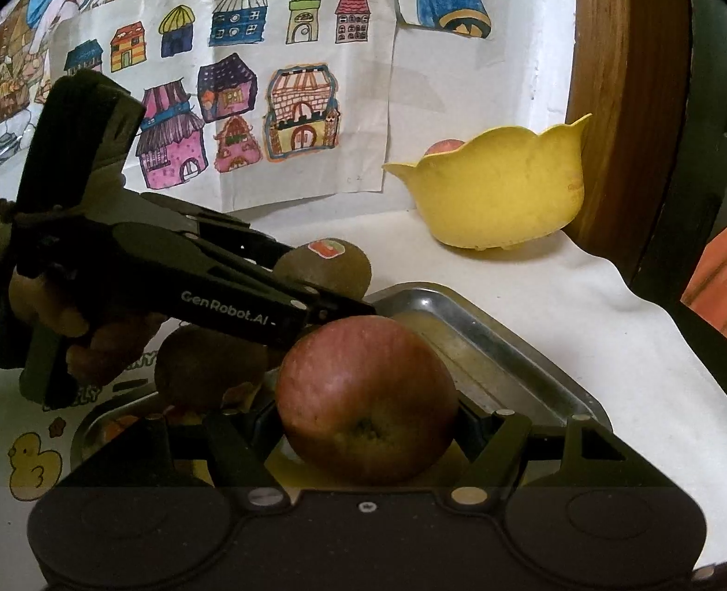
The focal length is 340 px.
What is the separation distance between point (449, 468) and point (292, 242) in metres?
0.279

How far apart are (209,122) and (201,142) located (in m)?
0.023

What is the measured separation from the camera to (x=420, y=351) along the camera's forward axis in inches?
4.31

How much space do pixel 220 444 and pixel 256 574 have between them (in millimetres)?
43

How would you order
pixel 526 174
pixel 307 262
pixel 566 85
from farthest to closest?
pixel 566 85, pixel 526 174, pixel 307 262

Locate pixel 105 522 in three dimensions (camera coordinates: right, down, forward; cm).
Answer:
(-4.4, 3.7, 3.7)

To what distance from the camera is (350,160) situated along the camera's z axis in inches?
14.89

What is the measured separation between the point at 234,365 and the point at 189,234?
0.069 m

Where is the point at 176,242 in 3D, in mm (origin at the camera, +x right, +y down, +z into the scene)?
(-79, -23, 131)

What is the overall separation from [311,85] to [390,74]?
89mm

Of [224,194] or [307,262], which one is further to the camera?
[224,194]

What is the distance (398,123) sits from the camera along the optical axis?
371mm

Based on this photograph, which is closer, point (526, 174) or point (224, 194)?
point (526, 174)

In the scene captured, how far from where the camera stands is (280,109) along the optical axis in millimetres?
316

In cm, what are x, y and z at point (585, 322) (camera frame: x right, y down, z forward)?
(19.8, 2.2, 26.5)

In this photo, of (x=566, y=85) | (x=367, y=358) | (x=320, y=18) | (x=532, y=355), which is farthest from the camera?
(x=566, y=85)

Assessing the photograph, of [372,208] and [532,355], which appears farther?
[372,208]

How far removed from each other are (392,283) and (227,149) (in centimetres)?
21.6

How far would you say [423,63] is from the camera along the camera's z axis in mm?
335

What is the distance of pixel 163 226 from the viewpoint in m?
0.141

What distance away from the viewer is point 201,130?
297 mm

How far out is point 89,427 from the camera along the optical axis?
0.162 meters

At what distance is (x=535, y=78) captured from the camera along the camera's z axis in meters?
0.375
